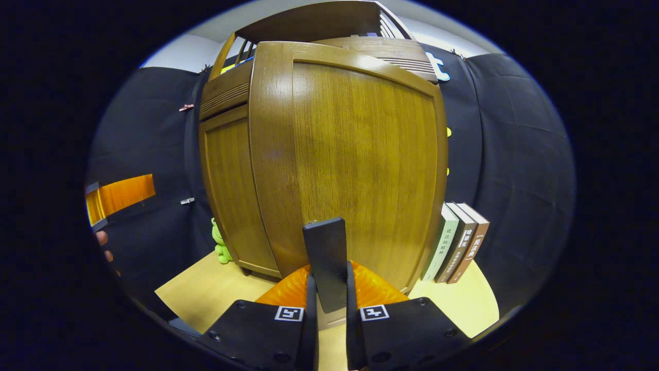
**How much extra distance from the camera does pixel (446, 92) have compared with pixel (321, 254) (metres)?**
0.530m

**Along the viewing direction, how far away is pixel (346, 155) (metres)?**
0.154m

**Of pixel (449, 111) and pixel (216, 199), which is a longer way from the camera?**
pixel (449, 111)

